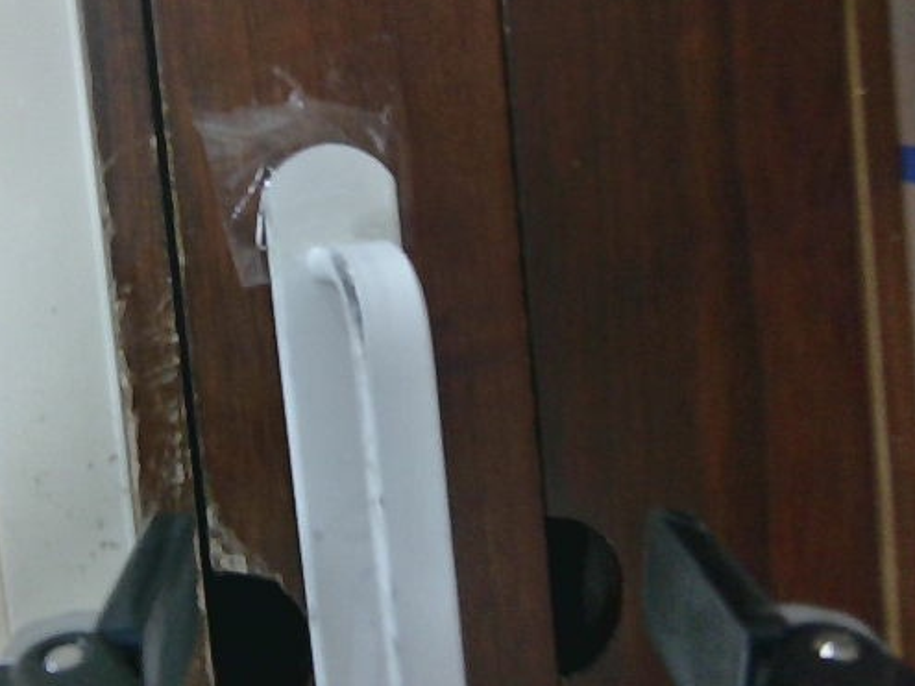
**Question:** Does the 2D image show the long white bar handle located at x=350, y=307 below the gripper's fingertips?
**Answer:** No.

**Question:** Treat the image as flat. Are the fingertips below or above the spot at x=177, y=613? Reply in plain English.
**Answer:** The fingertips appear above the spot at x=177, y=613 in the image.

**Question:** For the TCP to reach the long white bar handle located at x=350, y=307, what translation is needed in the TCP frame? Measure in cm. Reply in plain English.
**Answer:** The move is 1.3 centimeters left, 3.7 centimeters up and 1.5 centimeters forward.

